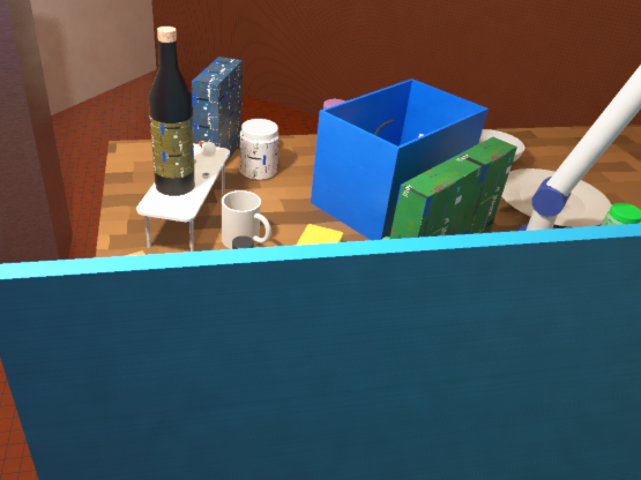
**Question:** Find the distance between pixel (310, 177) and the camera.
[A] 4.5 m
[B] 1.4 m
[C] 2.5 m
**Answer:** B

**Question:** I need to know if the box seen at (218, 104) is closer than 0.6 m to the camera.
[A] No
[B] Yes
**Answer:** A

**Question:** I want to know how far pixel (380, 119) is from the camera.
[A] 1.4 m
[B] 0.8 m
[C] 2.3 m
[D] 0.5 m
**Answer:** A

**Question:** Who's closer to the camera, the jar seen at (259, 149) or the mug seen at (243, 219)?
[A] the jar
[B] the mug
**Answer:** B

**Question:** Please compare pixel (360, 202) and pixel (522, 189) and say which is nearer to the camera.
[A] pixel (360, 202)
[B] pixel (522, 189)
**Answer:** A

